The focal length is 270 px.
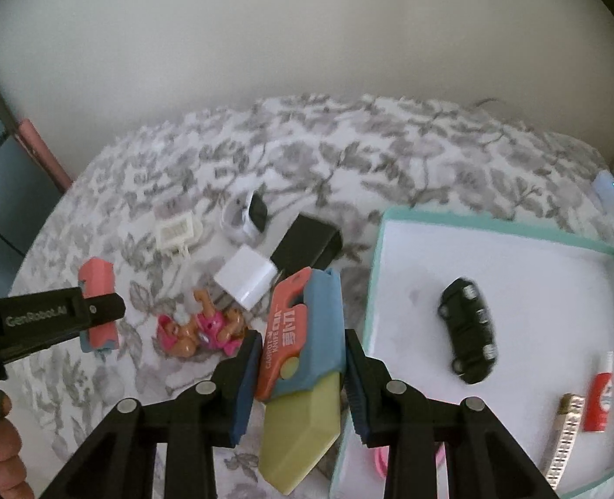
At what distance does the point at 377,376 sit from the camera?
0.269 feet

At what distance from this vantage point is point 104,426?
0.155ft

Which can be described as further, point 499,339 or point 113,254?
point 113,254

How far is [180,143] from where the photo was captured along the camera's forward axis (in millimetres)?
451

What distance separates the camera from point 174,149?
0.443 metres

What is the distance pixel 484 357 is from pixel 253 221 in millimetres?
225

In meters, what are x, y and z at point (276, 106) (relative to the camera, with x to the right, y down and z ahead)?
(-0.053, -0.257, 0.435)

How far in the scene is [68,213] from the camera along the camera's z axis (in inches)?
17.84

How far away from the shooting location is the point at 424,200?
0.250 m

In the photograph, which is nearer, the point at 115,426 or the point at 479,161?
the point at 115,426

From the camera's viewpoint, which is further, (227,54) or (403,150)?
(227,54)

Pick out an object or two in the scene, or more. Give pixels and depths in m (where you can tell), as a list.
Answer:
- black charger (306,242): 0.221 m
- white cube charger (247,284): 0.210 m
- glossy black toy car (467,334): 0.153 m
- ribbed white plastic clip (175,232): 0.268 m
- white watch-like band (244,218)
- metal strip (566,435)

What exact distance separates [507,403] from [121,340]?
1.205 ft

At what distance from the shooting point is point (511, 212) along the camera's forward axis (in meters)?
0.223

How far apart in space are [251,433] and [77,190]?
0.732m

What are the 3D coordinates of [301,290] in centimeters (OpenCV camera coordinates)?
(-0.3, 2.0, 13.1)

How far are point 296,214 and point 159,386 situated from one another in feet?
0.711

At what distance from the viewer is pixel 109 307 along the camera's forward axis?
0.140m
